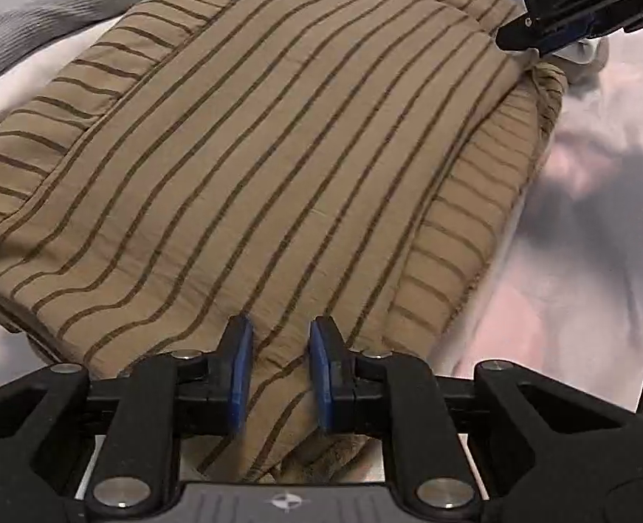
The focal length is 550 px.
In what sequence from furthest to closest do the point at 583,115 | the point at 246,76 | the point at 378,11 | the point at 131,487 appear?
the point at 583,115
the point at 378,11
the point at 246,76
the point at 131,487

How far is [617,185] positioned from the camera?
31.0 cm

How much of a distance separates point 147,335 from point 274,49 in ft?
0.433

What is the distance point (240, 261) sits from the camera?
16.5 cm

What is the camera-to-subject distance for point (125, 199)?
17.3cm

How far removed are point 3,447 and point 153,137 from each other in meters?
0.143

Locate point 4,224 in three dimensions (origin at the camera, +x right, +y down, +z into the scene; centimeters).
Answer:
(-10.4, -1.0, 16.0)

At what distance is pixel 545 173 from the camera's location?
320 millimetres

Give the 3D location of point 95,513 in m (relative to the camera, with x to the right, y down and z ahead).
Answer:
(-0.026, 0.031, 0.056)

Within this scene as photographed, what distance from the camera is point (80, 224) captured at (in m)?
0.168

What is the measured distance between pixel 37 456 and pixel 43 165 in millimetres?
141

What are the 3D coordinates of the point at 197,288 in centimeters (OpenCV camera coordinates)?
(-3.7, 0.8, 16.1)

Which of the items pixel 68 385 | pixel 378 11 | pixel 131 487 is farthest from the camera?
pixel 378 11

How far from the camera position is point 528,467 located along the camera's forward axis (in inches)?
2.66

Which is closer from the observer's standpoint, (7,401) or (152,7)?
(7,401)

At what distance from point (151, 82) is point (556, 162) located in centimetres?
25.4

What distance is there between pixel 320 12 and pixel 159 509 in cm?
23.1

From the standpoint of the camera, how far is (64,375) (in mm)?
87

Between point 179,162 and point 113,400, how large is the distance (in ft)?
0.364

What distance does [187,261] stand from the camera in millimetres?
164

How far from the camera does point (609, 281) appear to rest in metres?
0.263

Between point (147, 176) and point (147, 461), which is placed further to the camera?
point (147, 176)

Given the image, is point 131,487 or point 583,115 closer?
point 131,487
